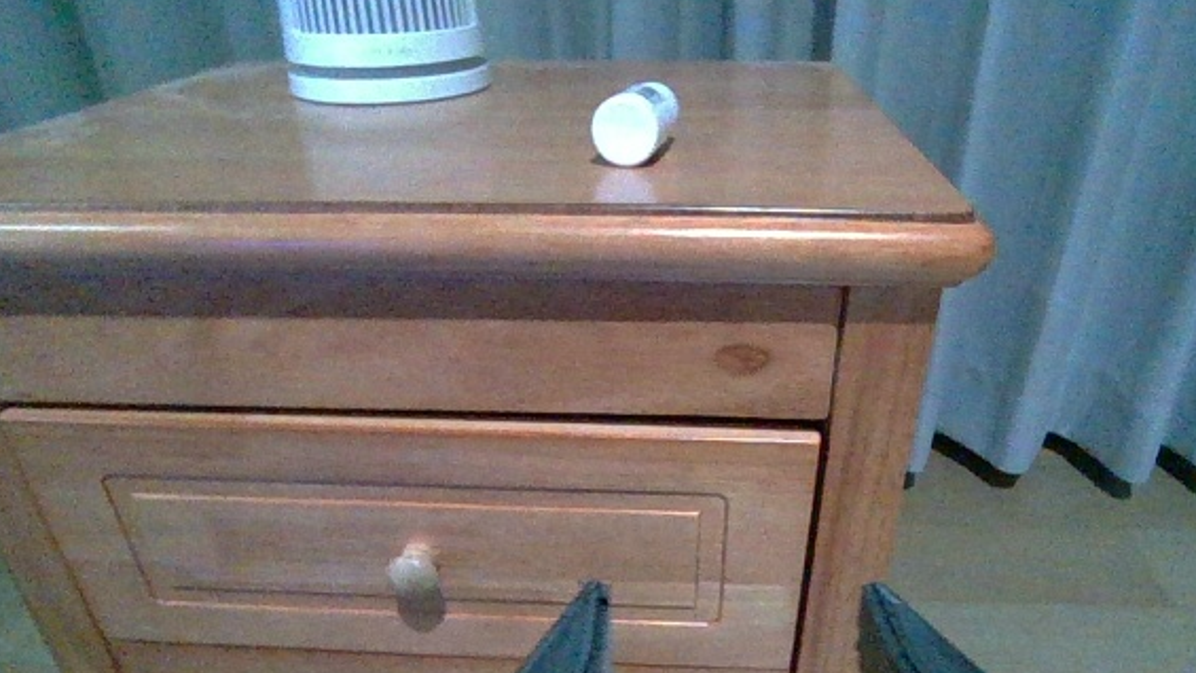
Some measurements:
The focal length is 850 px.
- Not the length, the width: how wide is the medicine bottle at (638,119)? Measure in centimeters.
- 3.0 centimeters
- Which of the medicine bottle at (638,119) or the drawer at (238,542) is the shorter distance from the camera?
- the medicine bottle
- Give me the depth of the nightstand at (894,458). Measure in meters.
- 0.371 meters
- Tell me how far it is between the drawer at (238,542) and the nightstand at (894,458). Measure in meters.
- 0.317 meters
